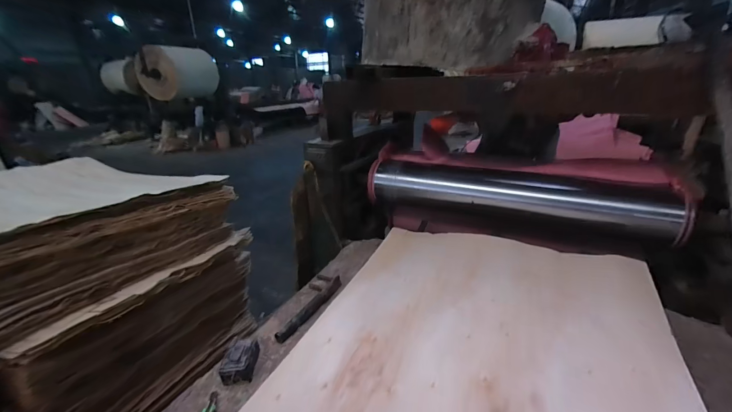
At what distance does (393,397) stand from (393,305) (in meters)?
0.27

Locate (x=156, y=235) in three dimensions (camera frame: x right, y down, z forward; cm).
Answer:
(-77.4, 10.9, 115.7)

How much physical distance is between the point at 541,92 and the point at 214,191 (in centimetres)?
128.4

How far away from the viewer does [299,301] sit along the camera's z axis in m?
1.10

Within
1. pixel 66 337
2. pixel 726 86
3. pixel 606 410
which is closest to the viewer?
pixel 606 410

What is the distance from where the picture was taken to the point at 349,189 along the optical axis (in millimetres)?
1547

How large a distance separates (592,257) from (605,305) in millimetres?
195

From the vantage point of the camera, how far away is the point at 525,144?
1.87 m

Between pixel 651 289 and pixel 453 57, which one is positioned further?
pixel 453 57

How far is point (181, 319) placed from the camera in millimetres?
1233

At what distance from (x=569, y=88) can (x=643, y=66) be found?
0.17 metres

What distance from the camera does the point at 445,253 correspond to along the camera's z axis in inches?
44.74

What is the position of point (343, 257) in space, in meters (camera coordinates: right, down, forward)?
(-0.098, 0.221, 1.350)

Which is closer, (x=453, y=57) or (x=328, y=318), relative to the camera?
(x=328, y=318)

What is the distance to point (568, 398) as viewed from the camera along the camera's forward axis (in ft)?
2.15

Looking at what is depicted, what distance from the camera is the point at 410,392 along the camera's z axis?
0.69 meters

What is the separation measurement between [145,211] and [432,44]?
120.9 cm

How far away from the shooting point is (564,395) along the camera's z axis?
25.98 inches

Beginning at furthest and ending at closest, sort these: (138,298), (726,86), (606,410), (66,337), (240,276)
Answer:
(240,276) > (138,298) > (66,337) > (726,86) > (606,410)

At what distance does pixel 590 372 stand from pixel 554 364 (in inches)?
2.86

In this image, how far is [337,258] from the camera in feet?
4.43

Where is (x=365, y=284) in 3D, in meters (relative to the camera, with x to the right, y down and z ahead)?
(-0.001, 0.248, 0.992)

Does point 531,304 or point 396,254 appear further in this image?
point 396,254
